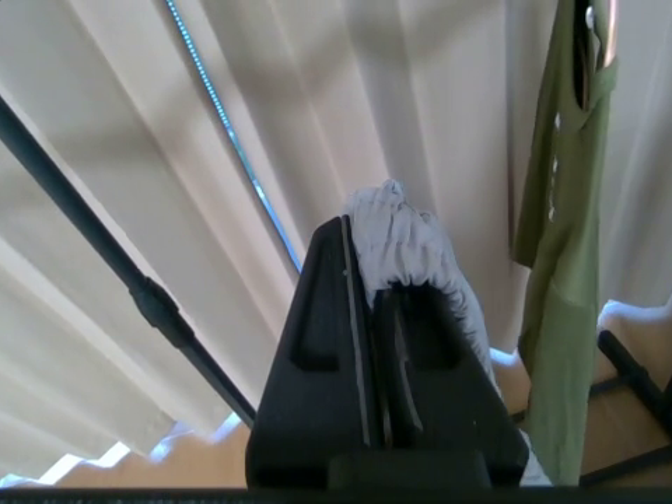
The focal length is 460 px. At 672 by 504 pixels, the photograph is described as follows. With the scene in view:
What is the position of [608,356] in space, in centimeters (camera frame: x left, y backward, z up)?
(-65.8, -110.8, -25.2)

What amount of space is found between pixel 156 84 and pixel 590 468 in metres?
1.094

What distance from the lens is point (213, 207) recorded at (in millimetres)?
685

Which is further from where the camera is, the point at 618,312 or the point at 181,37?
the point at 618,312

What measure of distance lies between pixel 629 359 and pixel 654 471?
244 mm

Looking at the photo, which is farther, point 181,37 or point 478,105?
point 478,105

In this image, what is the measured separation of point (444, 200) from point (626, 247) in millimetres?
360

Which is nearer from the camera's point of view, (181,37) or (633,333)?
(181,37)

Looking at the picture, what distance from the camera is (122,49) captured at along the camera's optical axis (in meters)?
0.485

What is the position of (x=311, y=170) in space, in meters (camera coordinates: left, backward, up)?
(0.038, -0.694, 0.125)

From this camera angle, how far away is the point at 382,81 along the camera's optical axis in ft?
2.029

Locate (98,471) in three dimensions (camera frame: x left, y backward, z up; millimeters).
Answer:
(666, -1243, -615)

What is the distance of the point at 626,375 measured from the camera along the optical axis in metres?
1.056

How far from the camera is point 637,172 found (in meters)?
0.725

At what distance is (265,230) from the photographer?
0.744m

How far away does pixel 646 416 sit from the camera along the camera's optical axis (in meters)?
1.010

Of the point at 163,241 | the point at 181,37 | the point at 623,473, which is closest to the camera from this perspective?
the point at 181,37

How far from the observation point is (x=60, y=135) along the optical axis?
1.733ft

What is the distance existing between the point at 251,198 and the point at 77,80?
0.275 meters

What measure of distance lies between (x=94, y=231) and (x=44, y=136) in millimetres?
237

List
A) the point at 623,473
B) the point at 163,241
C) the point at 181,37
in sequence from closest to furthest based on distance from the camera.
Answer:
the point at 181,37 < the point at 163,241 < the point at 623,473

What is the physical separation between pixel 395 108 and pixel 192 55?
0.961 ft

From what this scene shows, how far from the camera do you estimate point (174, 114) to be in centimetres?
56.2
